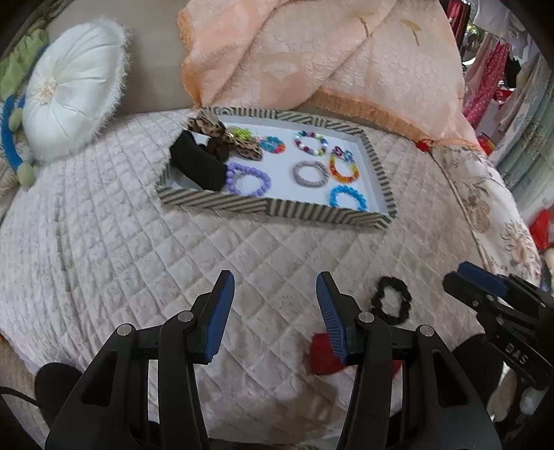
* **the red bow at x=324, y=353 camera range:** 6.7 inches.
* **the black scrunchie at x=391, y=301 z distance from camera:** 8.8 inches.
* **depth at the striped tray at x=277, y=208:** 10.3 inches.
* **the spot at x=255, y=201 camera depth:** 9.9 inches.
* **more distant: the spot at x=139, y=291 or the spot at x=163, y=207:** The spot at x=163, y=207.
